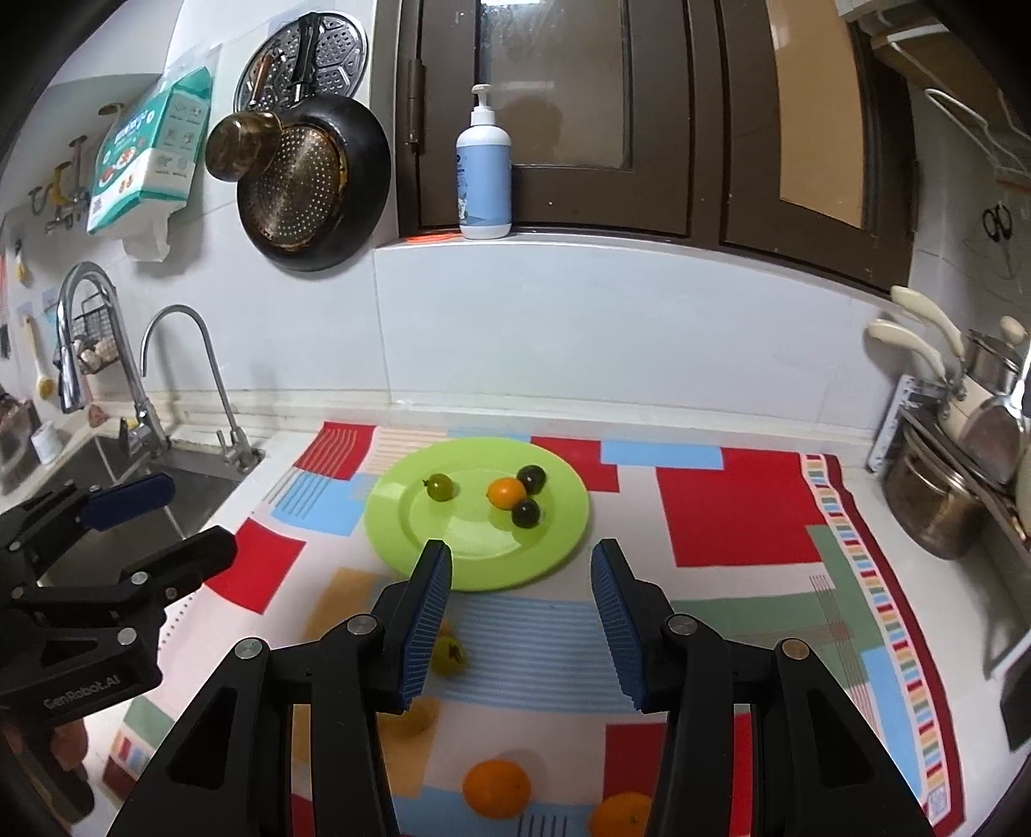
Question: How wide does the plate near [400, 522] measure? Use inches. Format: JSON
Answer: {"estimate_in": 8.6}

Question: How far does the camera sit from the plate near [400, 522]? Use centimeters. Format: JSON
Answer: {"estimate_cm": 36.5}

